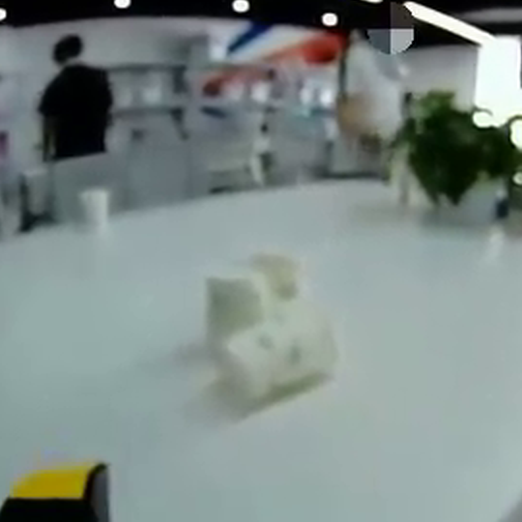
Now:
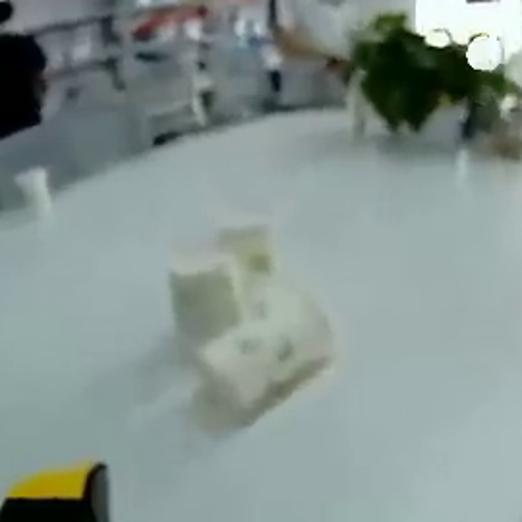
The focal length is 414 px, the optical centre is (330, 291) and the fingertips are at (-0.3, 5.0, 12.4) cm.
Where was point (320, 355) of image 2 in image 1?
[324, 370]
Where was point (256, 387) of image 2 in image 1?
[267, 382]
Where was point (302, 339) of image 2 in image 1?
[310, 348]
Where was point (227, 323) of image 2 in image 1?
[250, 322]
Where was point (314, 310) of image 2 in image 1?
[325, 324]
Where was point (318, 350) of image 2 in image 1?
[323, 364]
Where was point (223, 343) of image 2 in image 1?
[245, 335]
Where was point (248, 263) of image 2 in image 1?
[276, 289]
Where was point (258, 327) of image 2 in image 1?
[275, 329]
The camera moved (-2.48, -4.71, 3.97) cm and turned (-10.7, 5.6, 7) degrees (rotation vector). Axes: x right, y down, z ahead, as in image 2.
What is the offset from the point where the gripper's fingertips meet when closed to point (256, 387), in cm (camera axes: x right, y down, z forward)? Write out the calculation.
Match in image 1: (267, 382)
Lens distortion: small
With the camera's turn undone = (267, 382) rotated by (10.7, -5.6, -7) degrees = (234, 314)
Parallax in y = 314 − 387 = -73 px
Pixels from centre = 314 − 291 = 23 px
Depth = (focal length × move down − pixels from centre × move ahead) / parallax = (414 × (-4.71) − 23 × 3.97) / (-73) = (-1949.94 − 91.31) / (-73) = -2041.25 / (-73) = 28.0 cm
Right of the camera ≈ -5.2 cm
Down from the camera ≈ 6.7 cm
Offset = (right, down, depth) − fingertips = (-5.2, 6.7, 28.0) − (-0.3, 5.0, 12.4) = (-4.9, 1.7, 15.6) cm
Is that point where the fingertips would close? no
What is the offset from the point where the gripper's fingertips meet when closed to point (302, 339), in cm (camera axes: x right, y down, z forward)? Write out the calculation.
Match in image 1: (310, 348)
Lens distortion: small
With the camera's turn undone = (310, 348) rotated by (10.7, -5.6, -7) degrees = (272, 275)
Parallax in y = 275 − 339 = -64 px
Pixels from centre = 275 − 291 = -16 px
Depth = (focal length × move down − pixels from centre × move ahead) / parallax = (414 × (-4.71) − (-16) × 3.97) / (-64) = (-1949.94 − (-63.52)) / (-64) = -1886.42 / (-64) = 29.5 cm
Right of the camera = (x − centre x) × depth / focal length = (302 − 330) × 29.5 / 414 = -2.0 cm
Down from the camera = (y − centre y) × depth / focal length = (339 − 291) × 29.5 / 414 = 3.4 cm
Offset = (right, down, depth) − fingertips = (-2.0, 3.4, 29.5) − (-0.3, 5.0, 12.4) = (-1.7, -1.6, 17.1) cm
Is that point where the fingertips would close? no
